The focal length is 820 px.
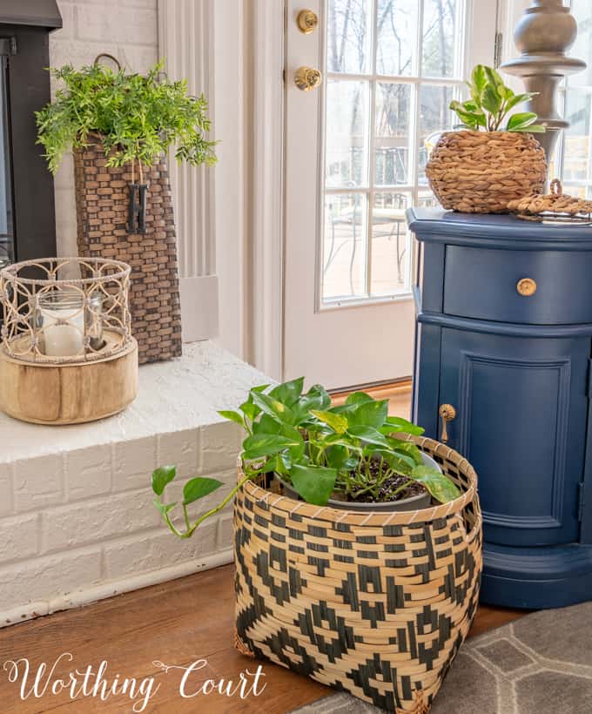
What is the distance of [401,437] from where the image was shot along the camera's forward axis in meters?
1.49

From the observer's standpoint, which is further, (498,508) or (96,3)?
(96,3)

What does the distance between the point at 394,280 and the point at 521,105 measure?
69 cm

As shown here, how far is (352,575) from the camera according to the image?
116 centimetres

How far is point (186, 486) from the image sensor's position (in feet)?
4.38

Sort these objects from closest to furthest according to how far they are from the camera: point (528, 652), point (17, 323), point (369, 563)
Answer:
point (369, 563) → point (528, 652) → point (17, 323)

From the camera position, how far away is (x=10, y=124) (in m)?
1.76

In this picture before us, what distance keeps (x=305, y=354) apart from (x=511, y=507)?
1.20 m

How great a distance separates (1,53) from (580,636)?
160cm

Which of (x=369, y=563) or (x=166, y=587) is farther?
(x=166, y=587)

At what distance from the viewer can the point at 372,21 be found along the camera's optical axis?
8.30 ft

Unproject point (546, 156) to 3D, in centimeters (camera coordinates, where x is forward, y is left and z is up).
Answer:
(181, -55, 44)

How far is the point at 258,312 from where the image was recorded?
248cm

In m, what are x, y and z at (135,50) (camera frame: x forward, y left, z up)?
(1.89, 0.37, 0.71)

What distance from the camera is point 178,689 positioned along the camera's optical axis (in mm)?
1273

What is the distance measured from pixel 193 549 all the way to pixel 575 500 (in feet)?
2.40

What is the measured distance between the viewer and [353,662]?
1202 mm

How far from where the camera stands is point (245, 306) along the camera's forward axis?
249 centimetres

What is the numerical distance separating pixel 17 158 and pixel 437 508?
1203 millimetres

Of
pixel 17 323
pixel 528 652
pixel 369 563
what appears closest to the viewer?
pixel 369 563

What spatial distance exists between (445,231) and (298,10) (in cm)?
121

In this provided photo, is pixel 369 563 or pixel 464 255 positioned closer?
pixel 369 563

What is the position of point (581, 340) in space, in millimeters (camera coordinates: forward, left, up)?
(1464, -508, 29)
